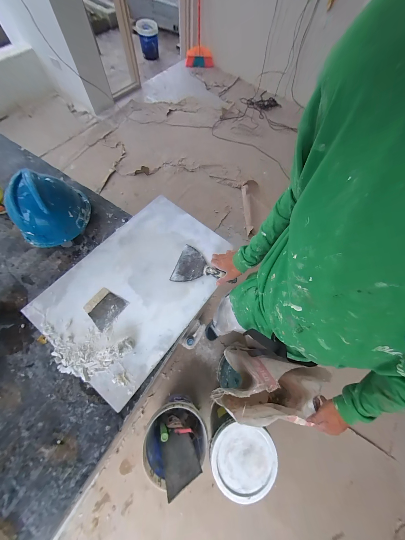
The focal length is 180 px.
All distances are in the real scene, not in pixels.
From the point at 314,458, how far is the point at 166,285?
4.602 ft

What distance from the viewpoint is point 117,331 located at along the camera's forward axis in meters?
0.534

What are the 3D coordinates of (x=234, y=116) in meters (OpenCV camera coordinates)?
(0.384, -1.841, 2.178)

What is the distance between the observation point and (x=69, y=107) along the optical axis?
6.369ft

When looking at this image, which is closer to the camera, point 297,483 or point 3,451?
point 3,451

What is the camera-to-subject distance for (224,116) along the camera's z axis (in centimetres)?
208.2

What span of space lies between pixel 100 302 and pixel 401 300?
640 mm

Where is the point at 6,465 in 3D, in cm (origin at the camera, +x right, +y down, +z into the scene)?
(-45.3, 45.3, 41.9)

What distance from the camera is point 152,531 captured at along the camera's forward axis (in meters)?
0.926

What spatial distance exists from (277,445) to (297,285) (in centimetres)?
137.7

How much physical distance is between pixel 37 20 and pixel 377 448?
366.2cm

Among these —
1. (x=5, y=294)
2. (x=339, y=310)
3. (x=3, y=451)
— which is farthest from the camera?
(x=5, y=294)

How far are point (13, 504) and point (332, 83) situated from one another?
0.880m

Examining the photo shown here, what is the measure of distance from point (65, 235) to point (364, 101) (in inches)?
28.52

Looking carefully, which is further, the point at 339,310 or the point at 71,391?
the point at 71,391

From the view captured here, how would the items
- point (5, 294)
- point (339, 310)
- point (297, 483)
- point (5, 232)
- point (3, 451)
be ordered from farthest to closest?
point (297, 483) > point (5, 232) > point (5, 294) > point (3, 451) > point (339, 310)

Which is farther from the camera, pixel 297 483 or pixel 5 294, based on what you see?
pixel 297 483

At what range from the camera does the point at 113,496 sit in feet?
3.166

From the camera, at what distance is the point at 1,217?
640 millimetres

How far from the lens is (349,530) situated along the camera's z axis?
96.5 cm

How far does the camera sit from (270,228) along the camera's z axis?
451 millimetres

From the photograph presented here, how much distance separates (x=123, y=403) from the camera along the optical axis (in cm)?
47.7

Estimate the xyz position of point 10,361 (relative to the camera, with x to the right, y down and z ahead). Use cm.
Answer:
(-52.6, 25.0, 49.7)
